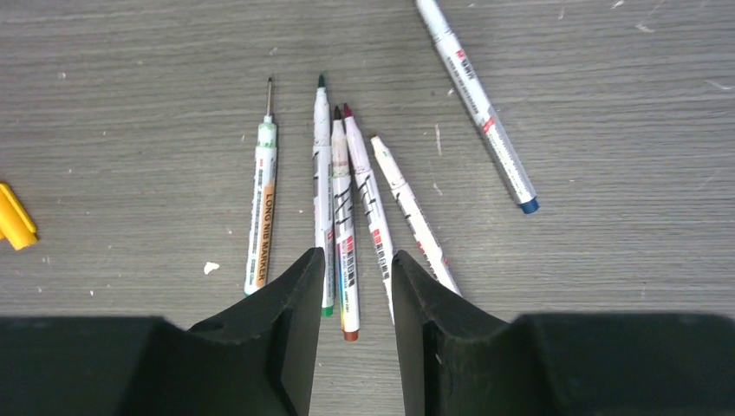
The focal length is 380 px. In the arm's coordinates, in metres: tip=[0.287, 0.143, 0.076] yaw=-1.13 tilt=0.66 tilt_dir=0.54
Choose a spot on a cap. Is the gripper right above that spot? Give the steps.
Cap: at (19, 220)
Where the gripper would land: (365, 222)
Error right in the picture ≈ -0.203 m
Error up in the picture ≈ -0.002 m
Picture right, in the arm's axes = (cos(yaw), sin(yaw)) = (cos(-1.13), sin(-1.13)) = (0.427, -0.904)
Picture up, in the arm's axes = (-sin(yaw), cos(yaw)) = (0.904, 0.427)
Move = error right * picture right + error up * picture up = -0.203 * (0.427, -0.904) + (-0.002) * (0.904, 0.427) = (-0.088, 0.183) m
Goal = tip + move = (0.287, 0.143) + (-0.088, 0.183) = (0.199, 0.326) m
Length of the move = sqrt((-0.088)^2 + 0.183^2) = 0.203 m
Lined up (within 0.02 m)? 0.203 >= 0.02, so no
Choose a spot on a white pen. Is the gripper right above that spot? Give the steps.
White pen: at (425, 237)
Where the gripper would land: (365, 222)
Error right in the picture ≈ 0.034 m
Error up in the picture ≈ -0.008 m
Picture right, in the arm's axes = (cos(yaw), sin(yaw)) = (cos(-1.13), sin(-1.13)) = (0.427, -0.904)
Picture up, in the arm's axes = (-sin(yaw), cos(yaw)) = (0.904, 0.427)
Move = error right * picture right + error up * picture up = 0.034 * (0.427, -0.904) + (-0.008) * (0.904, 0.427) = (0.007, -0.034) m
Goal = tip + move = (0.287, 0.143) + (0.007, -0.034) = (0.294, 0.109) m
Length of the move = sqrt(0.007^2 + (-0.034)^2) = 0.035 m
Lined up (within 0.02 m)? 0.035 >= 0.02, so no
